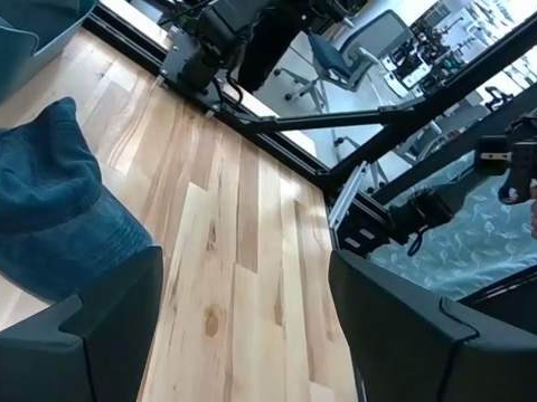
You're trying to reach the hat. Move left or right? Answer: left
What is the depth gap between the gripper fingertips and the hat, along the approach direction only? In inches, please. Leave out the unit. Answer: 7.6
